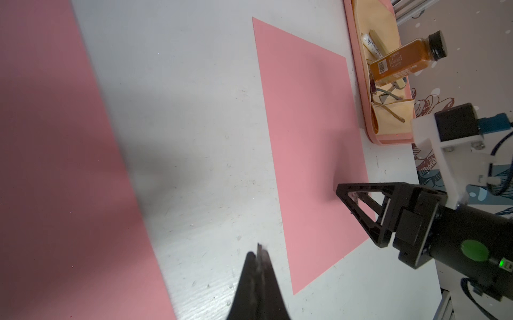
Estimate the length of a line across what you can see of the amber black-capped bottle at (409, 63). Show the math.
Physical size ≈ 5.1 cm
Edges: (402, 46), (414, 73)
Size in pixels = √((414 − 402)² + (73 − 46)²) = 30 px
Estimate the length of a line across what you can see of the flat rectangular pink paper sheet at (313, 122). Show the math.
Physical size ≈ 29.5 cm
Edges: (301, 38), (334, 264)
Size in pixels = √((334 − 301)² + (264 − 38)²) = 228 px
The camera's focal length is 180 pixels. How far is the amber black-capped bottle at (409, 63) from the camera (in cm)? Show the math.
Depth = focal length × physical size ÷ size in pixels = 180 × 5.1 ÷ 30 = 30.6 cm
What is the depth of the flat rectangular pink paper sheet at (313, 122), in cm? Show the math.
Depth = focal length × physical size ÷ size in pixels = 180 × 29.5 ÷ 228 = 23.3 cm
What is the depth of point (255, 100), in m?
0.197
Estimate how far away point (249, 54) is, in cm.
20.2
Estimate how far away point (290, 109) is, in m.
0.227
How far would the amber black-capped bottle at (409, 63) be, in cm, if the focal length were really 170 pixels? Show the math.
Depth = focal length × physical size ÷ size in pixels = 170 × 5.1 ÷ 30 = 28.9 cm
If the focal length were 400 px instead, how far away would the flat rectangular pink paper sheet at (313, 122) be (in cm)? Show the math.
Depth = focal length × physical size ÷ size in pixels = 400 × 29.5 ÷ 228 = 51.8 cm
